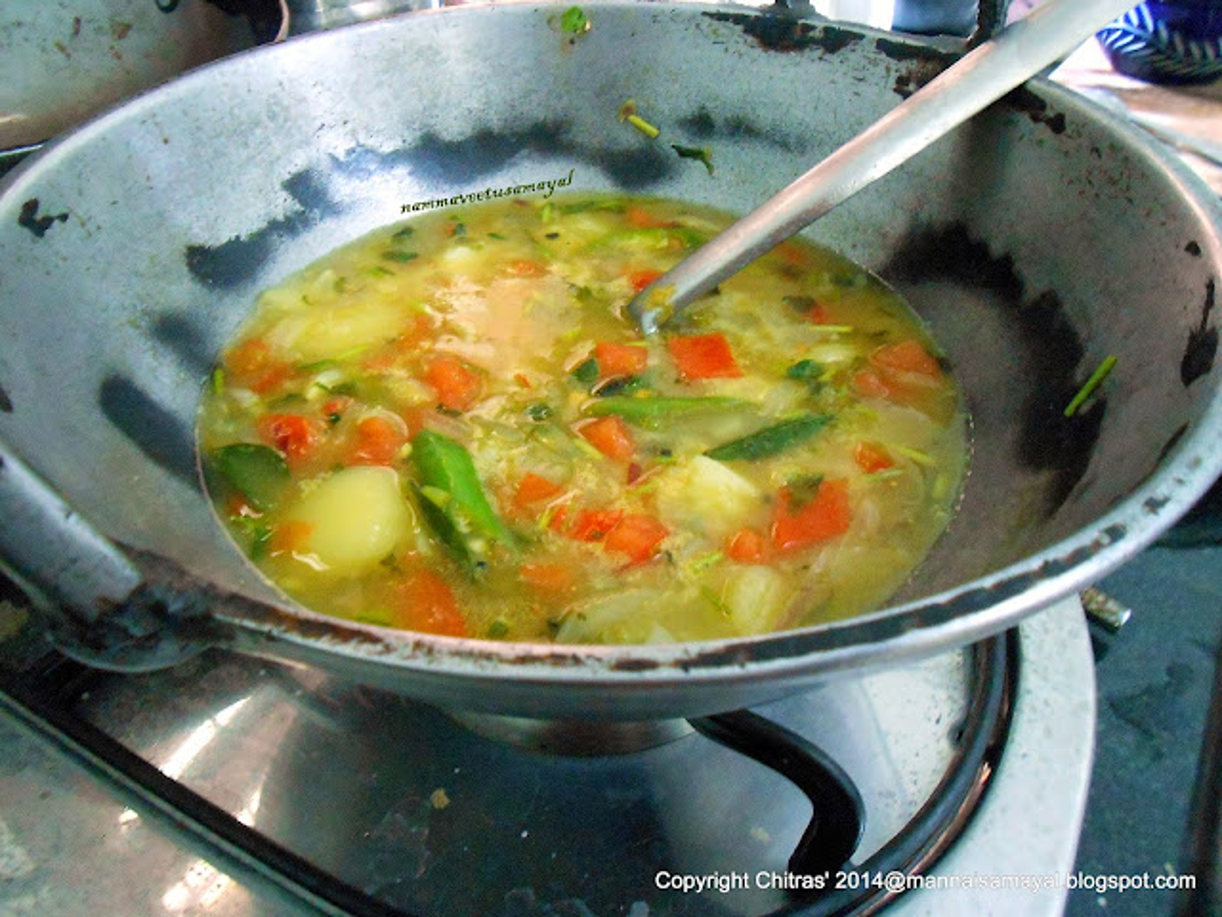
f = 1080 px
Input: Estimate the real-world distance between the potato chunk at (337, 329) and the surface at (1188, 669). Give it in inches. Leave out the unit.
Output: 9.3
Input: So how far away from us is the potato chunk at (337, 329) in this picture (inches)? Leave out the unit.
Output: 12.0
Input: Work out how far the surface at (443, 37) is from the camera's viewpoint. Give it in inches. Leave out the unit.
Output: 12.8
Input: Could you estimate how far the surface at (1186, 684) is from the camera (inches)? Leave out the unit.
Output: 10.0
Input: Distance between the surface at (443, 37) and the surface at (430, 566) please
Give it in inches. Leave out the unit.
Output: 6.8
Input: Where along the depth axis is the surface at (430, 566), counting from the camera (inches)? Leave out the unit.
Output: 9.5
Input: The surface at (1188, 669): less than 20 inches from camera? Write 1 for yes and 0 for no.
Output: 1
